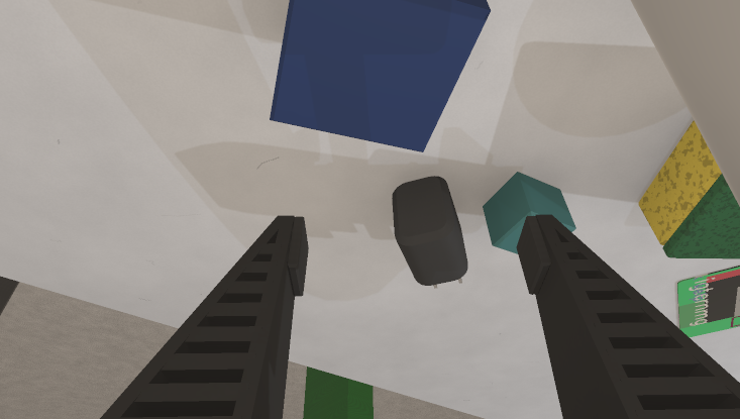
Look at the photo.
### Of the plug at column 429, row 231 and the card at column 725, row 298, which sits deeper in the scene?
card

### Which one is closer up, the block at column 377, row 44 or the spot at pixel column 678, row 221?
block at column 377, row 44

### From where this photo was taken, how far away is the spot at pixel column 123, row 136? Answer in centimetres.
20.0

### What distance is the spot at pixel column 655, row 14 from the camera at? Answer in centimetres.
10.5

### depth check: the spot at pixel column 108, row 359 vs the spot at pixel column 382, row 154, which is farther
spot at pixel column 108, row 359

